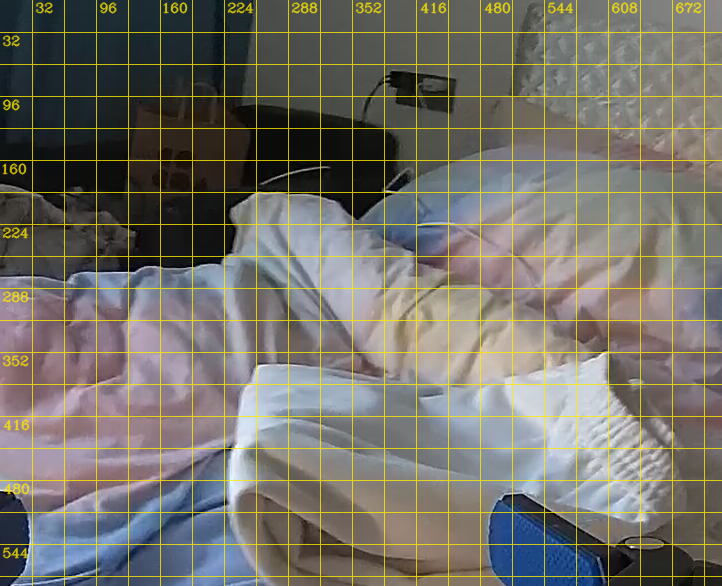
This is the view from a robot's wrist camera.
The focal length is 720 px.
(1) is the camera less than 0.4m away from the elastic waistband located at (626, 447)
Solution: no
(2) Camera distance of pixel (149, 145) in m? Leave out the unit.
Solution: 1.75
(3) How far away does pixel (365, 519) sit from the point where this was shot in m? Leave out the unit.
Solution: 0.48
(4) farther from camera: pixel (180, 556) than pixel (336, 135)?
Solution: no
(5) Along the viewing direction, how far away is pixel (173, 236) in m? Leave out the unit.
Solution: 1.30
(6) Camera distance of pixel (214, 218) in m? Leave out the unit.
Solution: 1.26
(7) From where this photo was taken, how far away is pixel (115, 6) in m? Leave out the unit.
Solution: 1.78
